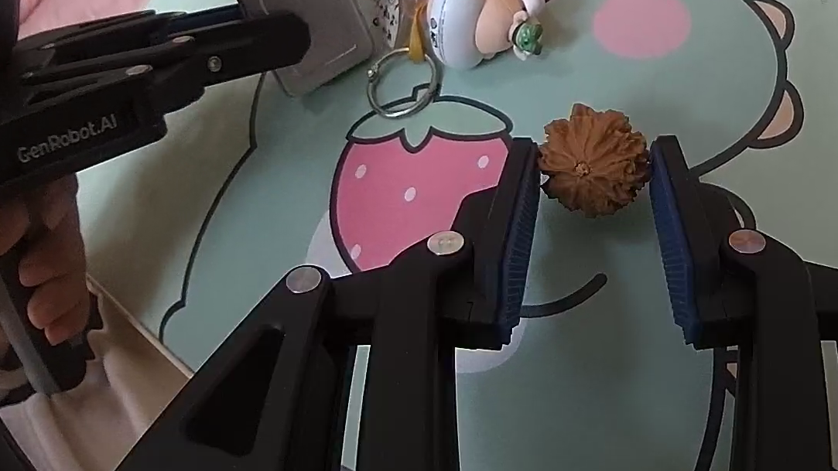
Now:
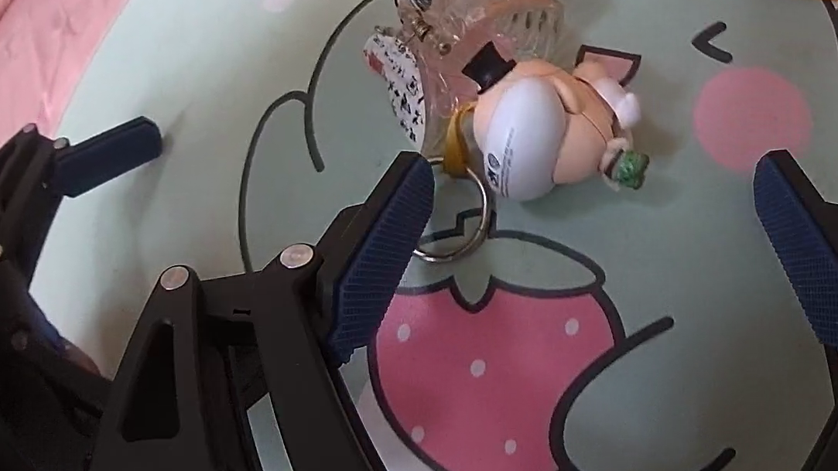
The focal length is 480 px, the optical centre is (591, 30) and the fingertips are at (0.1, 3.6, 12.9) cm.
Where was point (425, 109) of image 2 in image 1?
[399, 13]
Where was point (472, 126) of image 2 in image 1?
[426, 17]
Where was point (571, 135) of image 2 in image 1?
[487, 9]
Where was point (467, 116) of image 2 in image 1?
[424, 11]
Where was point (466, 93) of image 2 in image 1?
out of view
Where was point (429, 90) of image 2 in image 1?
out of view
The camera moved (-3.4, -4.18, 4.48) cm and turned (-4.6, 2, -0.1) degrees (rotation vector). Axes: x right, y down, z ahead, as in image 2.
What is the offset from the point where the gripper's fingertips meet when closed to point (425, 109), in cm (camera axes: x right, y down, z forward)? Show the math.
Same point in image 1: (399, 13)
Lens distortion: small
Without the rotation = (399, 13) rotated by (4.6, -2, 0.1) degrees = (378, -27)
Disparity in y = -27 - 109 = -136 px
Pixels from centre = -27 - 30 = -57 px
Depth = (focal length · move down - pixels from centre · move ahead) / disparity = (480 · (-4.18) - (-57) · 4.48) / (-136) = (-2006.4 - (-255.36)) / (-136) = -1751.04 / (-136) = 12.9 cm
Right of the camera ≈ -4.7 cm
Down from the camera ≈ 2.3 cm
Offset = (right, down, depth) - fingertips = (-4.7, 2.3, 12.9) - (0.1, 3.6, 12.9) = (-4.8, -1.3, 0.0) cm
Would the fingertips close on that exact spot? maybe
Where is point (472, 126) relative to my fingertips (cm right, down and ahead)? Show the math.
Same point in image 1: (426, 17)
Lens distortion: small
Without the rotation = (426, 17) rotated by (4.6, -2, 0.1) degrees = (406, -22)
Disparity in y = -22 - 126 = -148 px
Pixels from centre = -22 - 30 = -52 px
Depth = (focal length · move down - pixels from centre · move ahead) / disparity = (480 · (-4.18) - (-52) · 4.48) / (-148) = (-2006.4 - (-232.96)) / (-148) = -1773.44 / (-148) = 12.0 cm
Right of the camera ≈ -3.1 cm
Down from the camera ≈ 2.5 cm
Offset = (right, down, depth) - fingertips = (-3.1, 2.5, 12.0) - (0.1, 3.6, 12.9) = (-3.2, -1.1, -0.9) cm
Would the fingertips close on that exact spot? maybe
